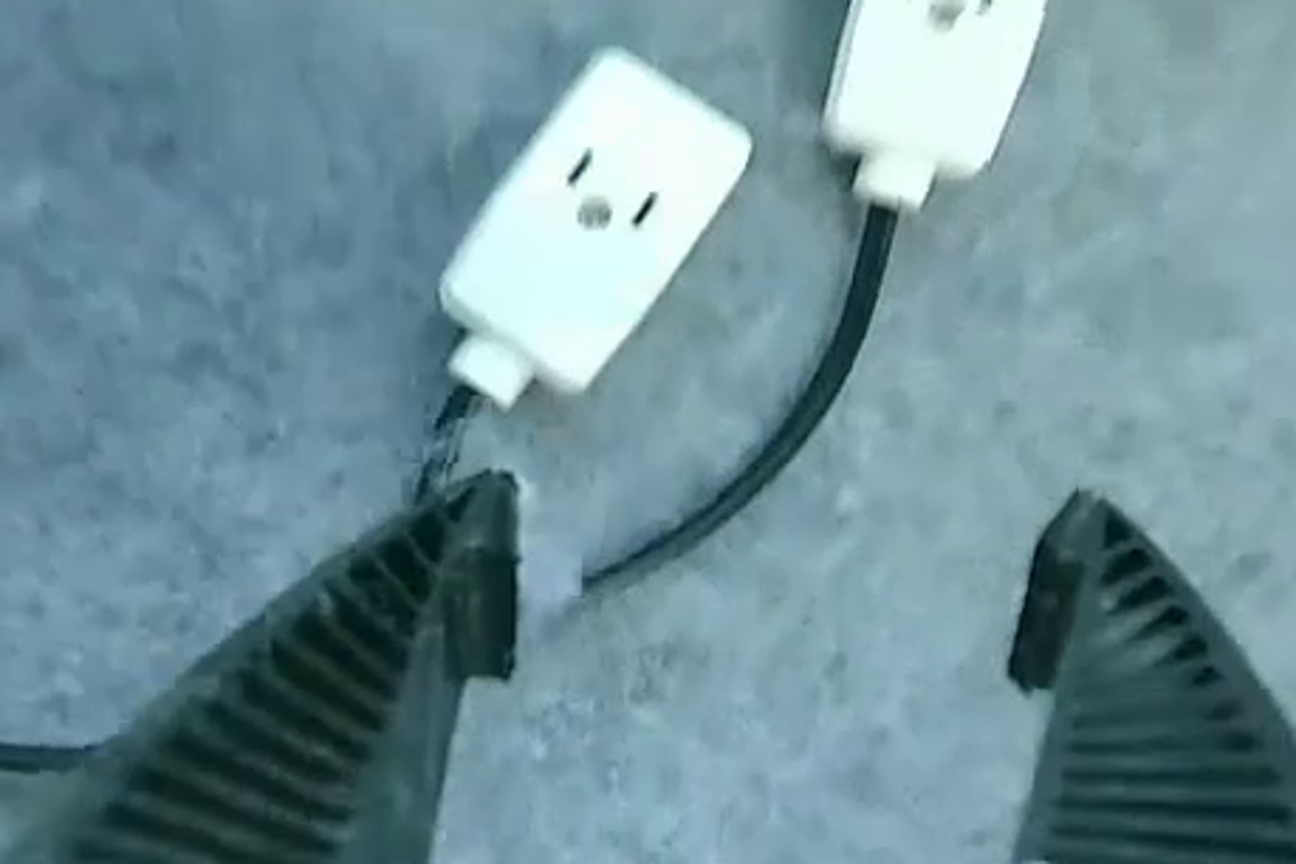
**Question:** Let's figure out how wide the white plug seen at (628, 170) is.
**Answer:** 3 cm

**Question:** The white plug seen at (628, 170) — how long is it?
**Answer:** 6 cm

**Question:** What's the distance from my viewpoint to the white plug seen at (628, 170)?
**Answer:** 21 cm

